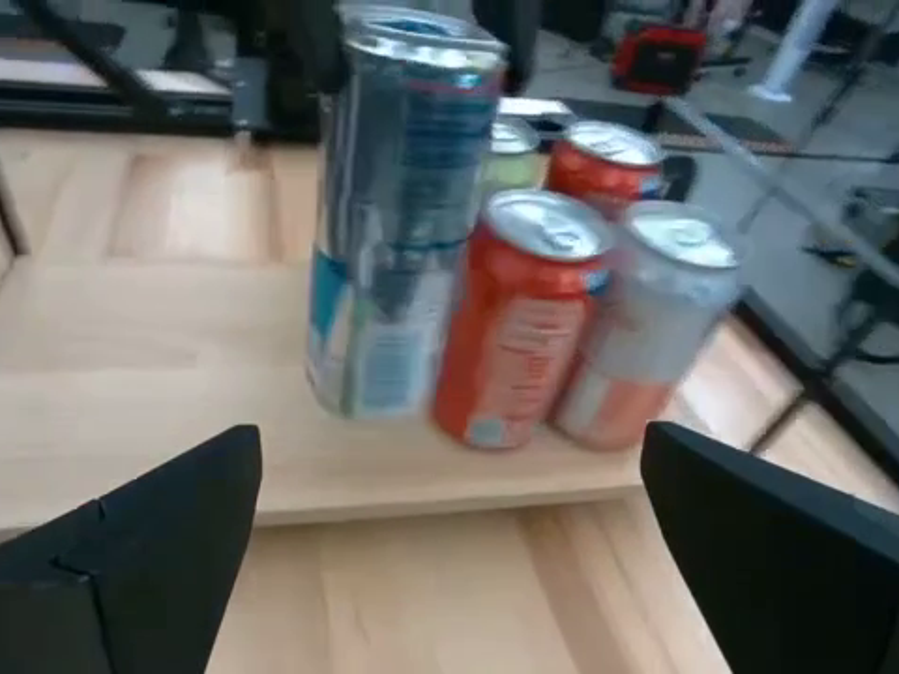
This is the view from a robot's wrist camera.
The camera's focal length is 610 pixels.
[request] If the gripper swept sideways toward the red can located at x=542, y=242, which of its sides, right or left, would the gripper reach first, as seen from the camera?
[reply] left
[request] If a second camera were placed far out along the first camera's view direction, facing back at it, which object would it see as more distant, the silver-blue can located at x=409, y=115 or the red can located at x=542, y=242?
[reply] the silver-blue can
